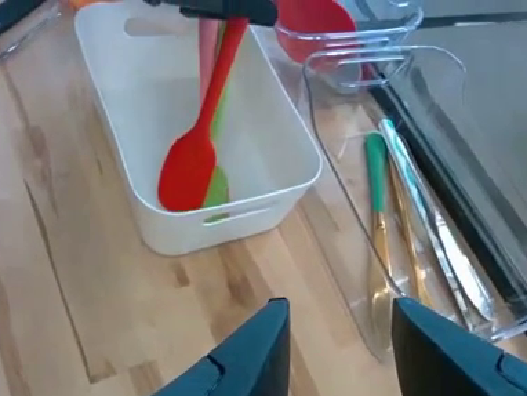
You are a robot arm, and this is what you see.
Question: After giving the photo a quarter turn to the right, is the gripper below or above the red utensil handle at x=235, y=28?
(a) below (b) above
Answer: a

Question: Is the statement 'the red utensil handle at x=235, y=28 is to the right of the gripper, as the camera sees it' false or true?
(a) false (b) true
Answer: a

